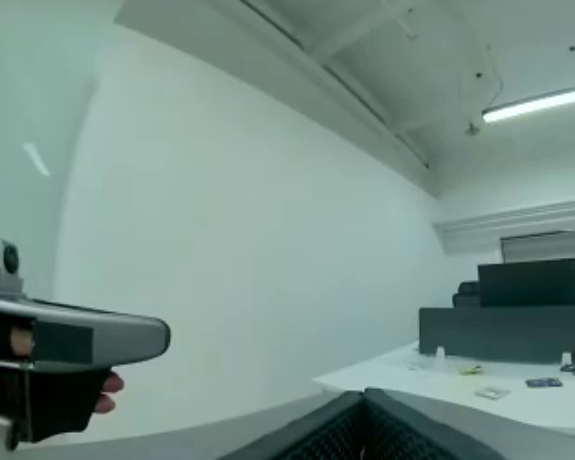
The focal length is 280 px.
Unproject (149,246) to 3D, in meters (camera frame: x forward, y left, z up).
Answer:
(1.376, 0.687, -0.073)

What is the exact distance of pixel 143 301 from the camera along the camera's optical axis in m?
1.31

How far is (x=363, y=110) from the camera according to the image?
10.163ft

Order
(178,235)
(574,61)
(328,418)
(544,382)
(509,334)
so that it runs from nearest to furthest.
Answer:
(328,418) → (544,382) → (509,334) → (178,235) → (574,61)

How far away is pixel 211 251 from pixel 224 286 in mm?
206

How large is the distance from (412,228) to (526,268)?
7.498ft

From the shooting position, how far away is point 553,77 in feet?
6.54

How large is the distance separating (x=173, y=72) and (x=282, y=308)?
161.7 cm

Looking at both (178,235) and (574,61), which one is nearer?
(178,235)

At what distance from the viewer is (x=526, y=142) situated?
113.96 inches

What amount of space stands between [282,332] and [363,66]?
9.541 ft

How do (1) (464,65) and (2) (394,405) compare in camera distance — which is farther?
(1) (464,65)

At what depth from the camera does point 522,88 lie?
2334mm

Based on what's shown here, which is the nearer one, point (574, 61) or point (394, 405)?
point (394, 405)

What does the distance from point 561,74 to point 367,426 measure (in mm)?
3911

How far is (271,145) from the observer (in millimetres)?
2000

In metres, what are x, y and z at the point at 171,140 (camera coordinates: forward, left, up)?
(1.544, 0.657, 0.494)

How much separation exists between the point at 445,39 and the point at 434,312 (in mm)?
2712

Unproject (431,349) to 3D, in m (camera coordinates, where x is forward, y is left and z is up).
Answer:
(1.157, -0.688, -0.595)

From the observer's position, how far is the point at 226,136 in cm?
177.5

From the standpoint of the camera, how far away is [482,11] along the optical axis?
1767mm

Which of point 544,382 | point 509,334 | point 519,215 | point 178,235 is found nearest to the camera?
point 544,382

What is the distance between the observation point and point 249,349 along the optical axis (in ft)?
5.21
